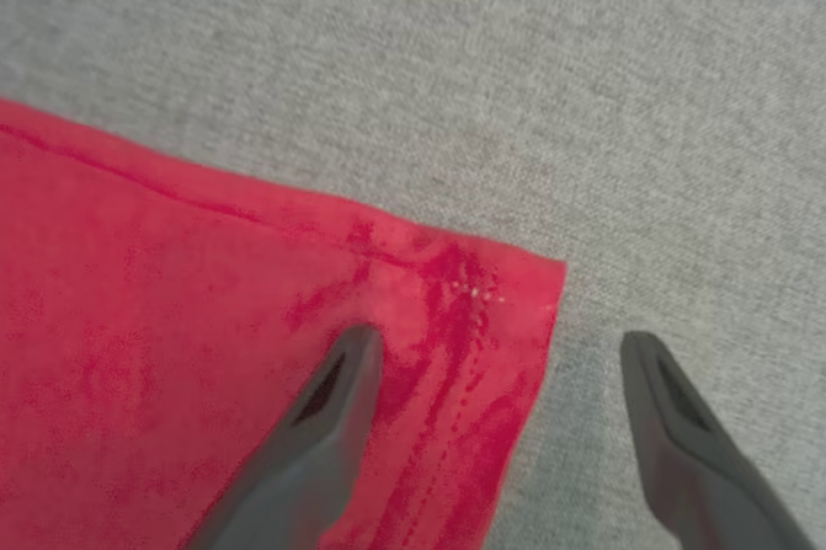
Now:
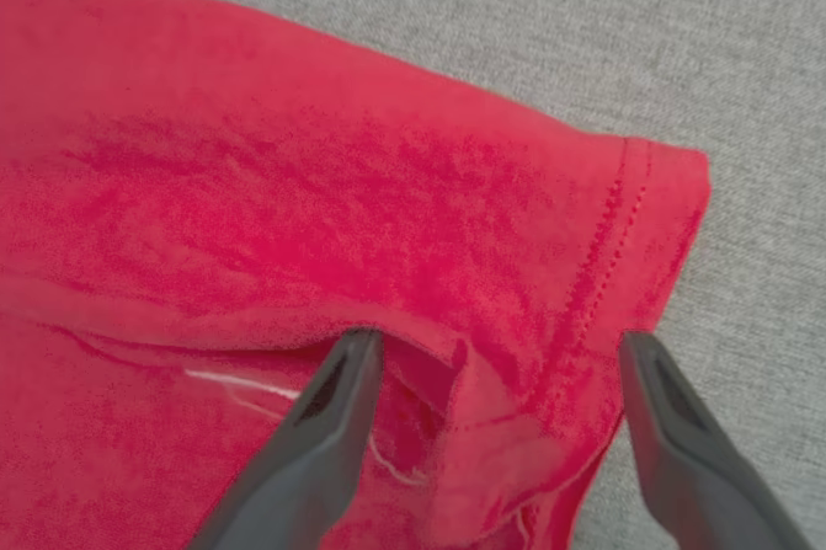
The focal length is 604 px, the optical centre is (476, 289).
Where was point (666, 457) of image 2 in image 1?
on the gripper
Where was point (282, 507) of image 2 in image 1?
on the gripper
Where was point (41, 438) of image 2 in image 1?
out of view
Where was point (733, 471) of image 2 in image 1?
on the gripper
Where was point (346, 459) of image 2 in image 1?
on the gripper
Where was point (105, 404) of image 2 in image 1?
out of view
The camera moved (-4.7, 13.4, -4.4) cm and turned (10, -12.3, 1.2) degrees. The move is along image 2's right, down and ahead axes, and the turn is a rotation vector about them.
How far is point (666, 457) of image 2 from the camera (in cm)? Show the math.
In image 1: it moves with the camera, so can't triangulate
Depth by eye ≈ 8.0 cm
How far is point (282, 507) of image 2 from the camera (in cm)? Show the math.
In image 1: it moves with the camera, so can't triangulate
Depth by eye ≈ 7.1 cm
